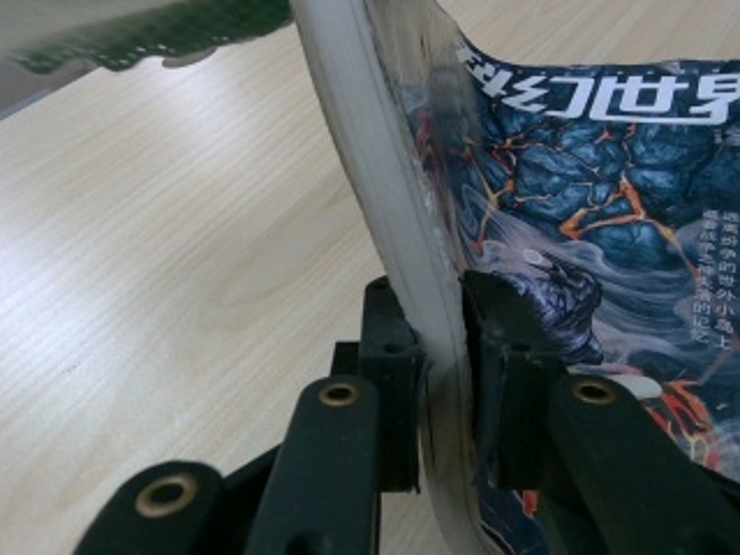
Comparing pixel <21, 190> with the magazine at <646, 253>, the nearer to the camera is the magazine at <646, 253>.
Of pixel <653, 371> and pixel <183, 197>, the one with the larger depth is pixel <183, 197>.
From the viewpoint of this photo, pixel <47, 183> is 321 mm away.
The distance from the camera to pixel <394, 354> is 75 mm.
